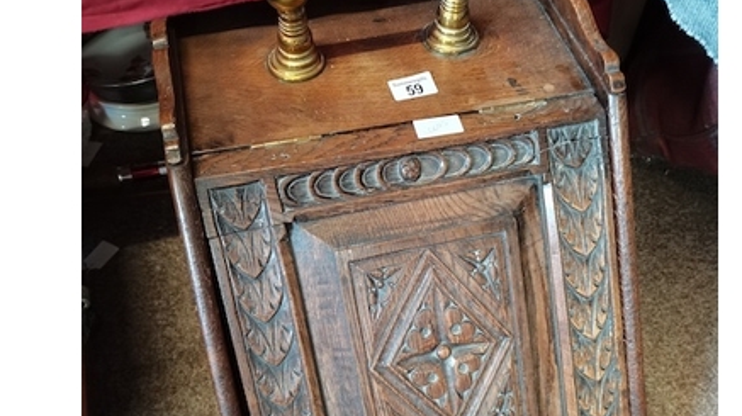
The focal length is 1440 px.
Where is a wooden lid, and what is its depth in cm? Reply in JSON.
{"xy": [372, 65], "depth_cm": 119.8}
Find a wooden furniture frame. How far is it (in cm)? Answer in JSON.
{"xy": [411, 264], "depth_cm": 118.2}
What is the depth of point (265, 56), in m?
1.204
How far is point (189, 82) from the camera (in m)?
1.183
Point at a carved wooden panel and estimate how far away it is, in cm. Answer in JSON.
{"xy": [432, 340], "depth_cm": 120.6}
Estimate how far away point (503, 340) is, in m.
1.220
